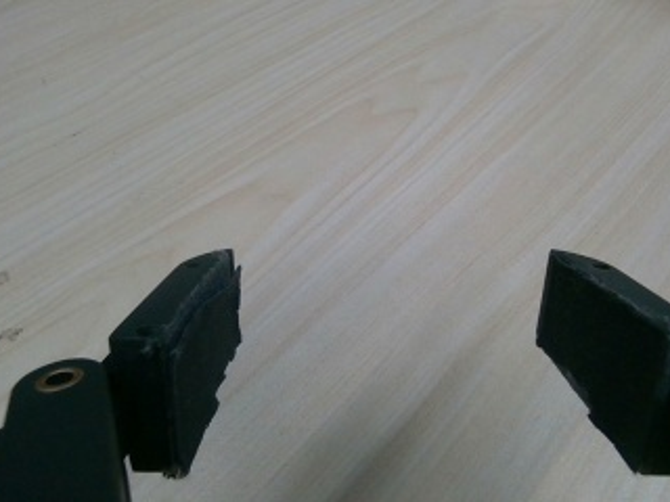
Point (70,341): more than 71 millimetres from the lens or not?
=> Yes.
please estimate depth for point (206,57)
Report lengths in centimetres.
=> 25.5 centimetres.
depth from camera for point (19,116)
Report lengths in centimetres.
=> 23.2 centimetres.
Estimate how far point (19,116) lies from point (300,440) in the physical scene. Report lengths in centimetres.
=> 21.5 centimetres.
